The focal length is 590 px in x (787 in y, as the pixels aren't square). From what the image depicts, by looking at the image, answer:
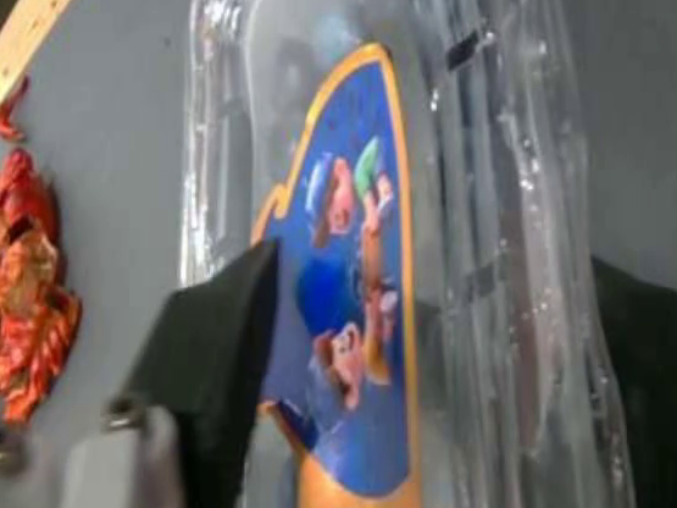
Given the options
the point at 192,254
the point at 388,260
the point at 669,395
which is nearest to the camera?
the point at 669,395

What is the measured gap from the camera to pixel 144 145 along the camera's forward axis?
10.39 inches

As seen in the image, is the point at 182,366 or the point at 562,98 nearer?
the point at 182,366

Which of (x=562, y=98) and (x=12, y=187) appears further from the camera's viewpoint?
(x=12, y=187)

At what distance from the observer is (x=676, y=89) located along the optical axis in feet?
0.384

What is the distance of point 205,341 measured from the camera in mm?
98

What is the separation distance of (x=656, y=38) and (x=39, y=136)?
33.8 centimetres

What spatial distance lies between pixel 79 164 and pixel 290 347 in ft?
0.724

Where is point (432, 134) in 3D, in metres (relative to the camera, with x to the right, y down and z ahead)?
(0.020, -0.019, 0.125)

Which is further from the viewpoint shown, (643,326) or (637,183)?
(637,183)

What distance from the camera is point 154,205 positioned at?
9.72 inches

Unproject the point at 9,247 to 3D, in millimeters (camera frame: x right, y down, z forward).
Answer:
(-157, -2, 288)

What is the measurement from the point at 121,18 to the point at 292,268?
0.225 meters

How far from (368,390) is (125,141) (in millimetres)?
205

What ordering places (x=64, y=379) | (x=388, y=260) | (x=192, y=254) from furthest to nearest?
(x=64, y=379)
(x=192, y=254)
(x=388, y=260)

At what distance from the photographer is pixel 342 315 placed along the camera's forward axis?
0.400 feet

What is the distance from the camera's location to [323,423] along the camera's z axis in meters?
0.118

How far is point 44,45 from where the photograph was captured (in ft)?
1.272

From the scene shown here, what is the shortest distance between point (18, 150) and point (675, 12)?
0.309 meters

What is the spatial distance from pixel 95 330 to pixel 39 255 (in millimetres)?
47

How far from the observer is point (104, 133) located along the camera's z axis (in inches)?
11.64

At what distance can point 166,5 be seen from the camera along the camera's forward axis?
0.281 meters

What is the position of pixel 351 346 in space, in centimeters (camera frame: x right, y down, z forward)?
(0.3, 1.4, 11.8)
